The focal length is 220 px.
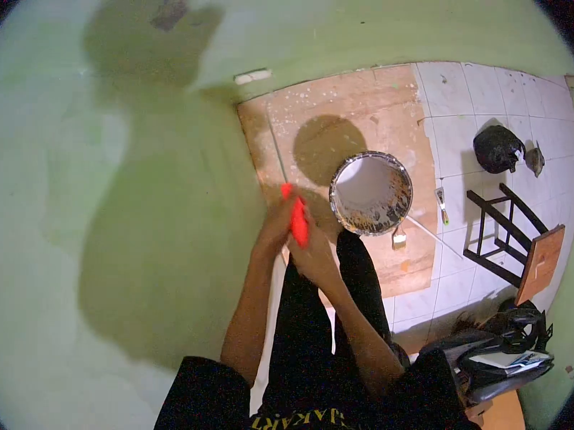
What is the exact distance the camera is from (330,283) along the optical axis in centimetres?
32.7

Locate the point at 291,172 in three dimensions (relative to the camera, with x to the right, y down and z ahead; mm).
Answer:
(23, -202, 1041)

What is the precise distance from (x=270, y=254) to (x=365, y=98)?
2.766 feet

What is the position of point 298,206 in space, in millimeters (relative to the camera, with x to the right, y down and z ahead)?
(20, -15, 403)

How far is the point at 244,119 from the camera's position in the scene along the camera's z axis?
960 mm

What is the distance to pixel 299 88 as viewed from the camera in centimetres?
88.0

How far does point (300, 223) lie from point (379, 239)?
2.646ft

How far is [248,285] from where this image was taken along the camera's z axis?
35.8 centimetres

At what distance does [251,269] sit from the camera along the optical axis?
36.2 centimetres

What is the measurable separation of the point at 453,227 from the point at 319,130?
0.878 metres

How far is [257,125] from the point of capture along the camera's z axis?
966mm

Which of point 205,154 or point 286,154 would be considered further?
point 286,154

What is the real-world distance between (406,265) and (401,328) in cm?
50.7

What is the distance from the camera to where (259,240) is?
0.377 meters

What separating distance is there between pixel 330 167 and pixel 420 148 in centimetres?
45.3

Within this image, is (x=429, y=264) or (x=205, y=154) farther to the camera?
(x=429, y=264)

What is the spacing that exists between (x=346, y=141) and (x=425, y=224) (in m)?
0.585

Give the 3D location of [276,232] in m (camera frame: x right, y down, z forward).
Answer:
(-0.019, 0.030, 0.382)

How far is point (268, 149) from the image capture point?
1.012m

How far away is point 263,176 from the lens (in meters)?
1.038
